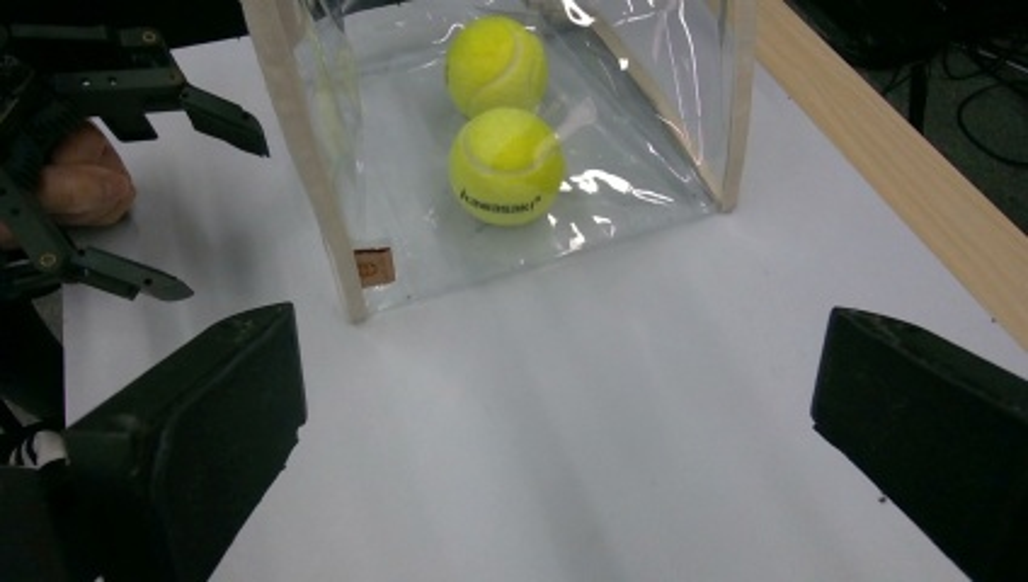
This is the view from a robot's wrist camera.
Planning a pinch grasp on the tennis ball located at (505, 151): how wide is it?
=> 6.3cm
